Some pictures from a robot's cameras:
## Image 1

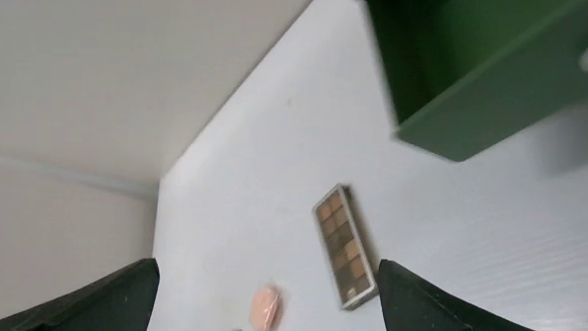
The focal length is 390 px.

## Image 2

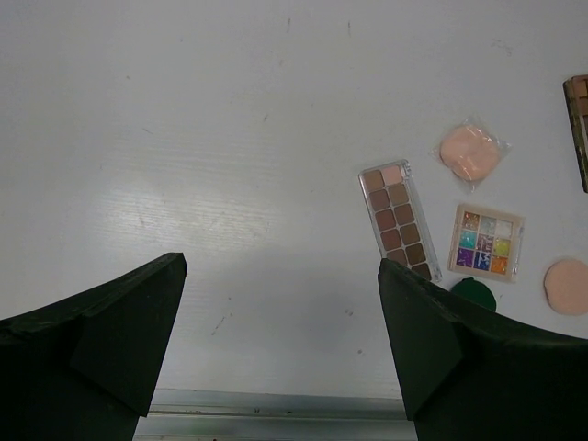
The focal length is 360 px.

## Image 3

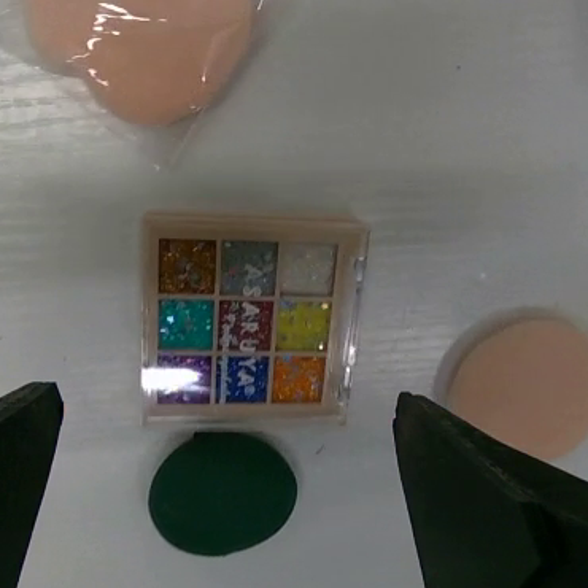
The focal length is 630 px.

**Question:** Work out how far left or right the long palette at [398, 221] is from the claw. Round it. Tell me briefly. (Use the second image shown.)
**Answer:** Approximately 11 centimeters right.

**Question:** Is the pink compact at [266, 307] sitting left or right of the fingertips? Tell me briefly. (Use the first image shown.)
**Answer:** From what I can see, left.

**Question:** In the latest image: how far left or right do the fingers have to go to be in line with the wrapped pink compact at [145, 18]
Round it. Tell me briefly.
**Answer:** Looks like 2 centimeters left.

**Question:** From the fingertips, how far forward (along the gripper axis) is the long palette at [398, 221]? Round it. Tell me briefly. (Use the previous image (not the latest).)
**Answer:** About 15 centimeters, forward only.

